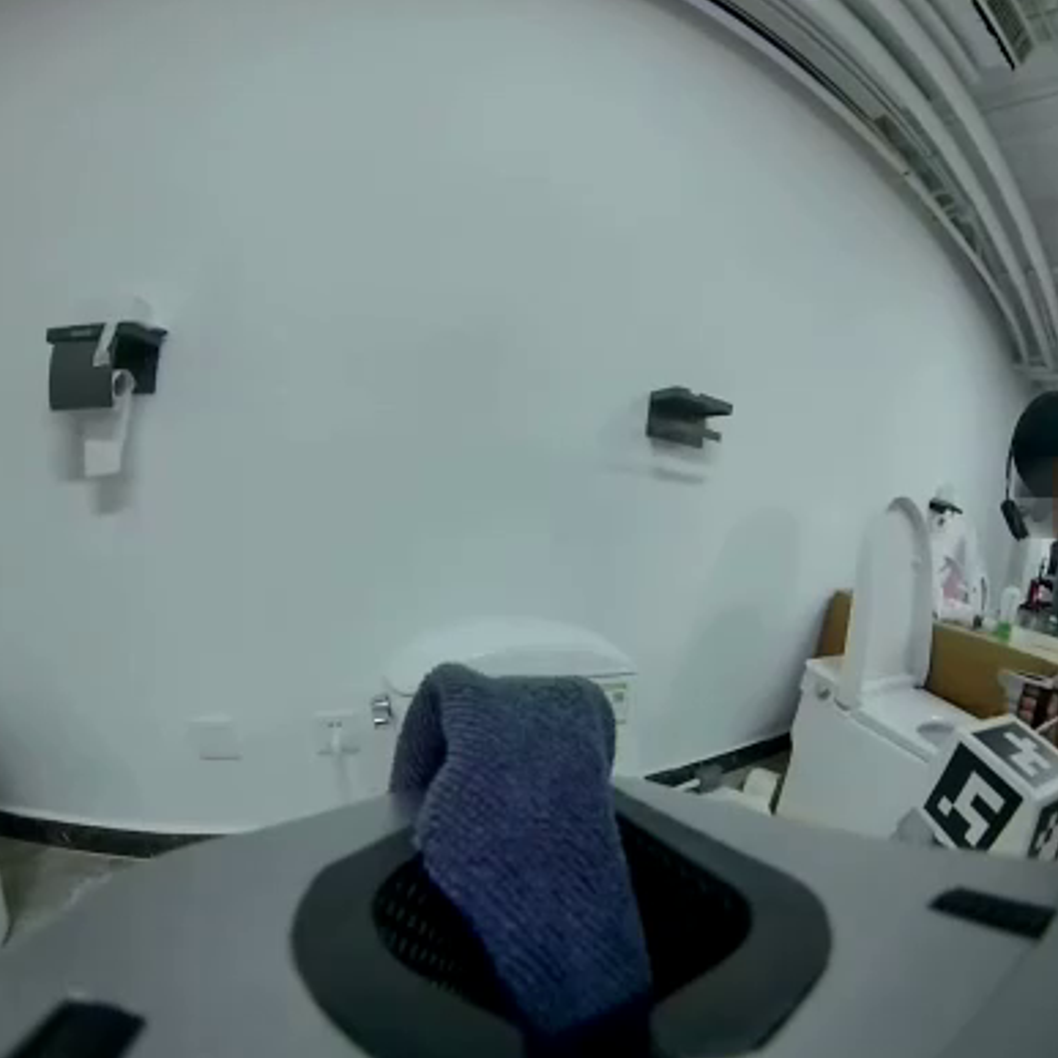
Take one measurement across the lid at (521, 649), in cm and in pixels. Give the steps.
Actual span ≈ 30.9 cm
Opposite edges: (392, 662), (605, 641)
Apparent span = √((605 − 392)² + (662 − 641)²) = 214 px
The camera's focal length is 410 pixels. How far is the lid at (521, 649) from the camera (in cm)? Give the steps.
Distance from the camera = focal length × actual span / apparent span = 410 × 30.9 / 214 = 59.2 cm
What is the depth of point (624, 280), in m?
0.764
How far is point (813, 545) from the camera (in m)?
1.196
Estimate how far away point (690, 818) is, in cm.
8.2
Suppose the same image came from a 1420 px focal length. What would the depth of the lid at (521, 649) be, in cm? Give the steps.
Distance from the camera = focal length × actual span / apparent span = 1420 × 30.9 / 214 = 205.0 cm
